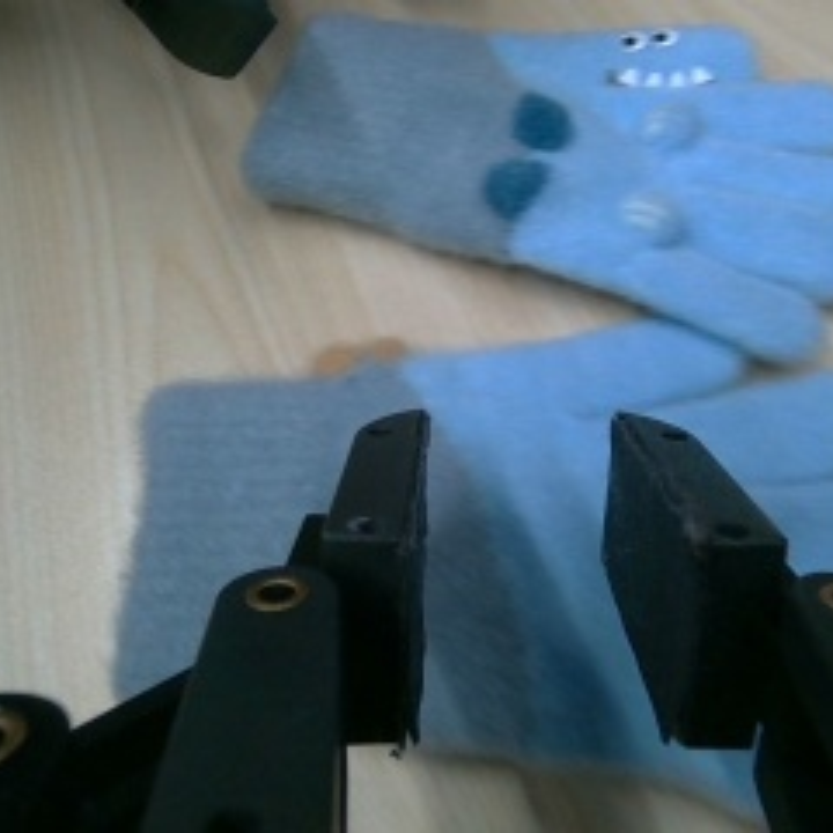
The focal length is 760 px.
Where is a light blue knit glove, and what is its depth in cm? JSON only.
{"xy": [532, 688], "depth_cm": 11.4}
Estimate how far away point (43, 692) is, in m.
0.127
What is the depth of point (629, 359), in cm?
13.7
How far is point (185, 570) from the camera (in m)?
0.135
